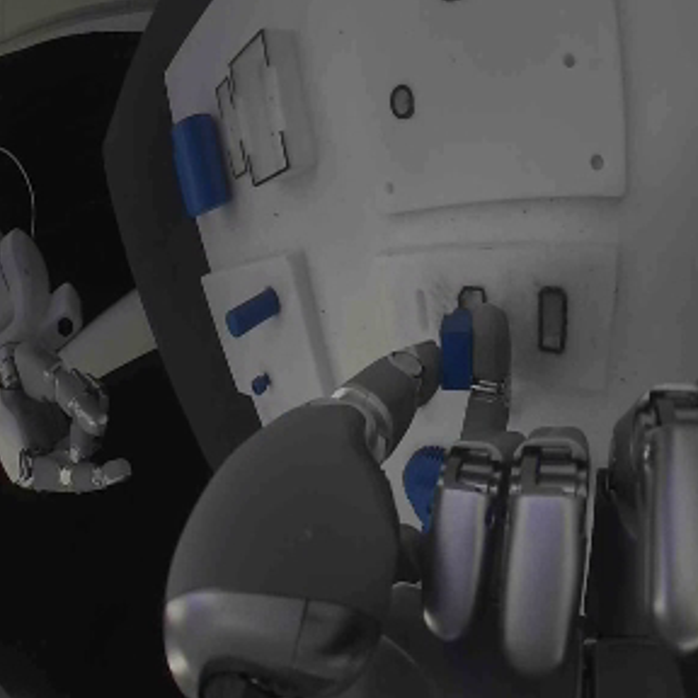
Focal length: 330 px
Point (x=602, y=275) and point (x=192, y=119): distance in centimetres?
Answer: 26.8 centimeters
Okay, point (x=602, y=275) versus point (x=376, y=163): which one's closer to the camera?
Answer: point (x=602, y=275)
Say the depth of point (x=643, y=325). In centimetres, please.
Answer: 9.8 centimeters
